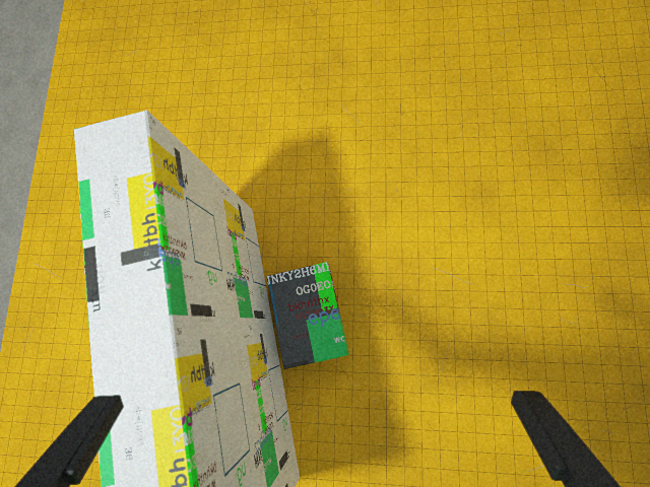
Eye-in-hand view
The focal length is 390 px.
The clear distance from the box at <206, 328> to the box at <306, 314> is 0.5 cm.
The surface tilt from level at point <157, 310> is 0°.
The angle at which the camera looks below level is 77°.
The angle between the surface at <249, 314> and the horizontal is 90°.
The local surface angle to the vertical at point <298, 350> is 90°.
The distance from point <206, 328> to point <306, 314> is 10.3 cm.
